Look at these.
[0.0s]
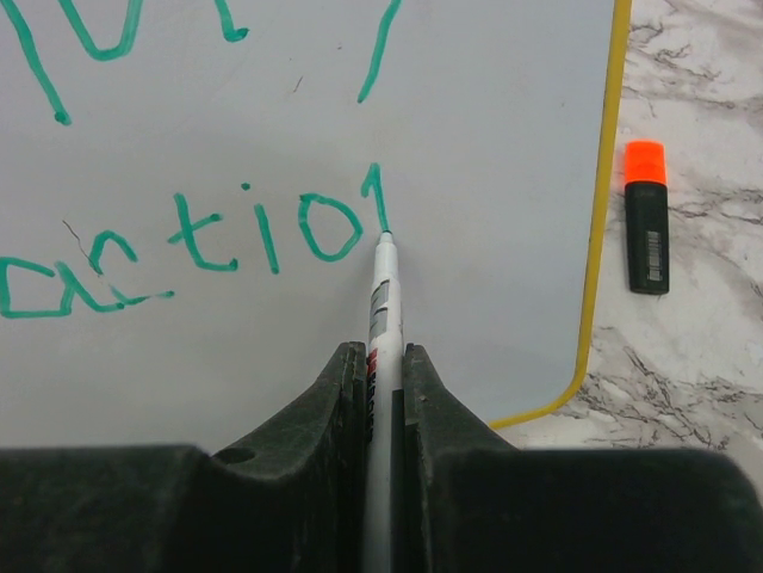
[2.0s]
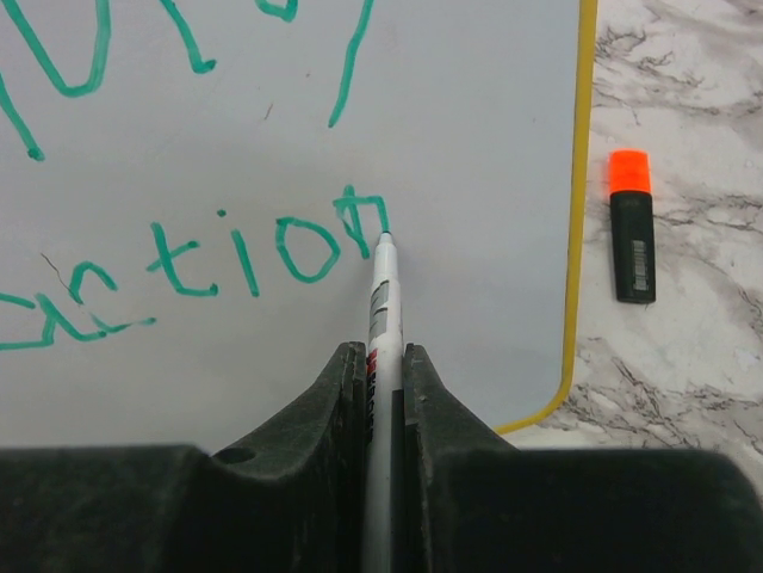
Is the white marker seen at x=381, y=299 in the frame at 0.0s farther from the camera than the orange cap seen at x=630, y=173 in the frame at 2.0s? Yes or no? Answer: no
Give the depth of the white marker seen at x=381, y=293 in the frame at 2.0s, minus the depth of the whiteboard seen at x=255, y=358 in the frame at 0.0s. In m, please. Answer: -0.044 m
